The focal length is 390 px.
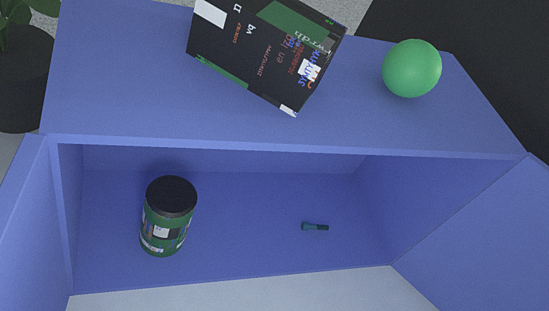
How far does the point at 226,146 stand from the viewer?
34.6cm

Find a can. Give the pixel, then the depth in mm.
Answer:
(166, 215), 491 mm

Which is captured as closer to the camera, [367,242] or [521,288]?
[521,288]

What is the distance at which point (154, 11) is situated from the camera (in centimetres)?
42.4

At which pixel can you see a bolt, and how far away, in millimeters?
[312, 226], 688 millimeters

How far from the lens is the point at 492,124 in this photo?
0.508 metres

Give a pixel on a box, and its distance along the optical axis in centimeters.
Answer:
(266, 46), 35.3 centimeters

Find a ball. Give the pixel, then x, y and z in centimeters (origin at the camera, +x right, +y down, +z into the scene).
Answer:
[411, 68], at (14.9, -9.5, 42.9)

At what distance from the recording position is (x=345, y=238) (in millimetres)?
710

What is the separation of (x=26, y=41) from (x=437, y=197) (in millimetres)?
673

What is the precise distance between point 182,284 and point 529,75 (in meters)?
0.668

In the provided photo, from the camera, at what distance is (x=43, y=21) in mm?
1853

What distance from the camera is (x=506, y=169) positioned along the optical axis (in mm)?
507

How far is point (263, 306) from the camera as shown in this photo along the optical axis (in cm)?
59.3

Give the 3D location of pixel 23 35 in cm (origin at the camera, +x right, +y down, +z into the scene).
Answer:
(-38.5, -18.4, 60.5)

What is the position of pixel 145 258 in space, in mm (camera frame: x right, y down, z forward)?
(-186, 149, 570)

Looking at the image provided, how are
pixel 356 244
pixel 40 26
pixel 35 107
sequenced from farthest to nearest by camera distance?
pixel 40 26, pixel 356 244, pixel 35 107

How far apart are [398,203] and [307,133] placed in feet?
1.235

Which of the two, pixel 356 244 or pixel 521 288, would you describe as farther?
pixel 356 244

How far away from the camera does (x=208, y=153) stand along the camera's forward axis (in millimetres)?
665

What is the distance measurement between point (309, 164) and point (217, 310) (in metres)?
0.318
